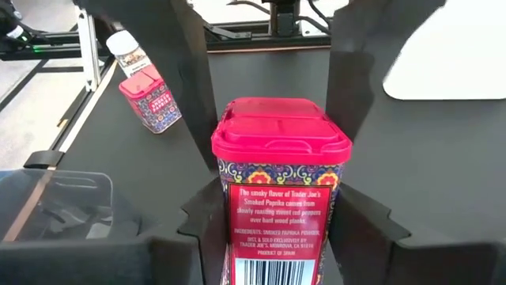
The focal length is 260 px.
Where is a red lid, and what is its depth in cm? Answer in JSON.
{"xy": [283, 138], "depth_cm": 8.3}
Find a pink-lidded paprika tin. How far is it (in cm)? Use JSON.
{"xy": [145, 90], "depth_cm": 34.3}
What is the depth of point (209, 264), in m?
0.071
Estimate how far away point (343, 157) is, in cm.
8.3
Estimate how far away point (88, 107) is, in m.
0.458
